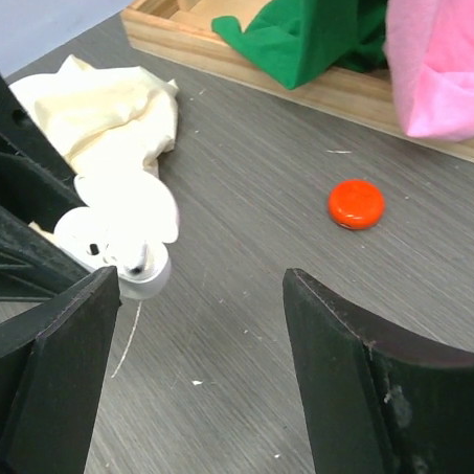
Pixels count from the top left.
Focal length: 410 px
[request] Would you say the red-orange cap is left or right of the gripper?
[reply] Confirmed: right.
[request] For the cloth near x=466, y=45, what's the left/right correction for the gripper (cm)?
[reply] For the cloth near x=466, y=45: 24.7 cm right.
[request] Along the gripper's pointing direction, would the cloth near x=466, y=45 lie beyond a 10 cm advance? True or false?
[reply] True.
[request] Estimate depth: the red-orange cap. Report lengths in cm.
[reply] Depth: 37.1 cm.
